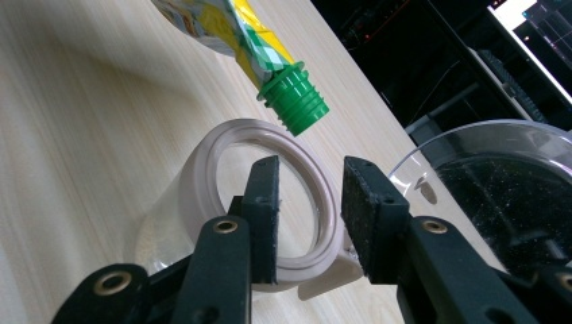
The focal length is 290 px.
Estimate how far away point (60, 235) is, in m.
0.152
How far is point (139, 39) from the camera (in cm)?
25.9
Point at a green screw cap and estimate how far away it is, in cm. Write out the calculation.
Location: (290, 95)
Opposite edges: (277, 76), (313, 123)
Apparent size = sqrt((313 - 277)^2 + (123 - 76)^2) = 59 px
True size: about 2.3 cm
Distance = focal length * true size / apparent size = 290 * 2.3 / 59 = 11.3 cm
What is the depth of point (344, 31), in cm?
187.4
